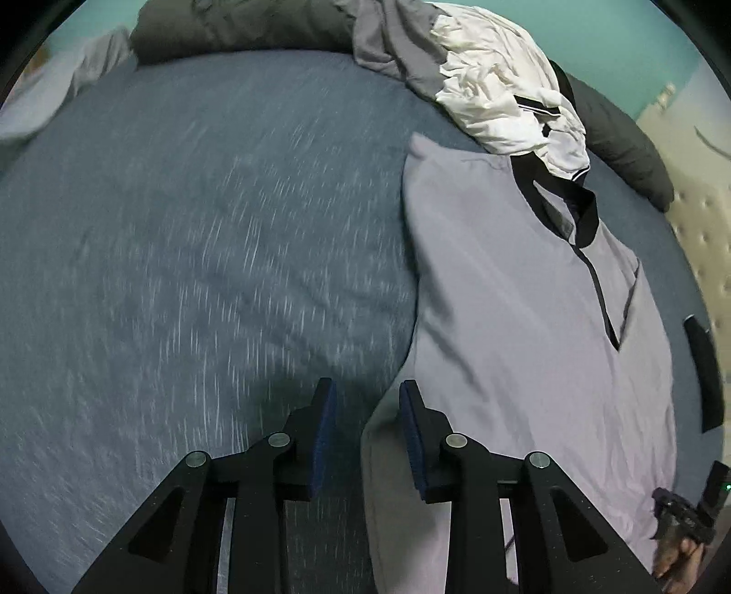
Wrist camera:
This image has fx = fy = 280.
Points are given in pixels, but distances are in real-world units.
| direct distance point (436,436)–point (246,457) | 6 cm |
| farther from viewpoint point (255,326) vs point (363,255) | Point (363,255) |
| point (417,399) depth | 11 cm |
